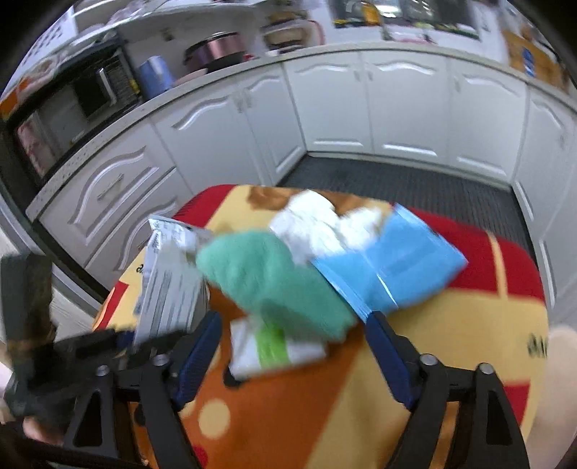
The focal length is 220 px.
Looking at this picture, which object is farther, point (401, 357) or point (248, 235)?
point (248, 235)

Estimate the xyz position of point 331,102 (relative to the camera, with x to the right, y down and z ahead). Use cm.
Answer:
(24.0, -88.7, 104.6)

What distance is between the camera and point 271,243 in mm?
160

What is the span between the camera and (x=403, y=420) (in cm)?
11.3

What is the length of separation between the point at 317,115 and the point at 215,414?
1.441 metres

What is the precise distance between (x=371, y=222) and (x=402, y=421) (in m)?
0.186

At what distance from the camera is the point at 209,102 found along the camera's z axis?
0.679 metres

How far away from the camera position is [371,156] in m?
1.221

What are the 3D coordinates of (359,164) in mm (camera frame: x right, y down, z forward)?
(430, -574, 1266)

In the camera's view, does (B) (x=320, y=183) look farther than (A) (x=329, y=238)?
Yes

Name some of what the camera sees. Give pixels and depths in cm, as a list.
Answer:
- green cloth (274, 281): 15.2 cm

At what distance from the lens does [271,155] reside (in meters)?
1.117

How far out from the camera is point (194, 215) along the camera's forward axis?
35.5 centimetres

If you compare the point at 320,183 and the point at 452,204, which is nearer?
the point at 452,204

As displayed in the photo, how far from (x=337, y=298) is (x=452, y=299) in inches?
4.34

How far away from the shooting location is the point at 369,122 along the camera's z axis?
1.047 m

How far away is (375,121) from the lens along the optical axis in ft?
3.361

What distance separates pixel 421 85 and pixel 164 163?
47.43 inches
